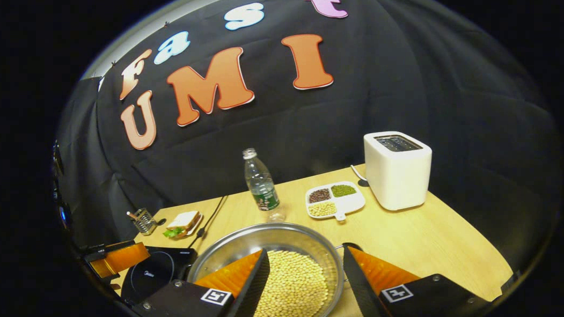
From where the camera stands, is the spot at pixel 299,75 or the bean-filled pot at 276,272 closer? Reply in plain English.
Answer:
The bean-filled pot at 276,272, by the look of it.
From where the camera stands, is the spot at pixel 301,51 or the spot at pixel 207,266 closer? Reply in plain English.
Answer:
The spot at pixel 207,266, by the look of it.
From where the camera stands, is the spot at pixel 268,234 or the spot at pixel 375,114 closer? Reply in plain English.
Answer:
The spot at pixel 268,234, by the look of it.
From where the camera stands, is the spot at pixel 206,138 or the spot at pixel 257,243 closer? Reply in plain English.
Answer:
The spot at pixel 257,243, by the look of it.
